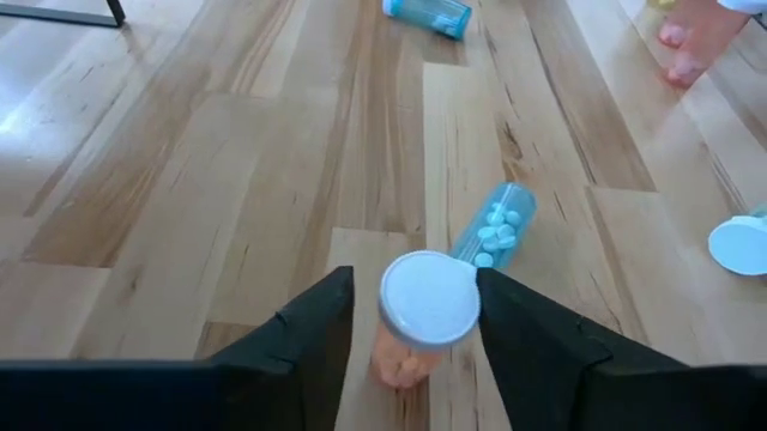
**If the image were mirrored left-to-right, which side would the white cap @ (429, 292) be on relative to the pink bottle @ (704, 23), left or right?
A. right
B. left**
A

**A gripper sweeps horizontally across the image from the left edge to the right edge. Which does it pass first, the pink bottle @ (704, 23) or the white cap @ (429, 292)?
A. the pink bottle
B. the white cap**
B

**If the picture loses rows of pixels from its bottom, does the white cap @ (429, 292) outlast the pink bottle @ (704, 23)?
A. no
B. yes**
A

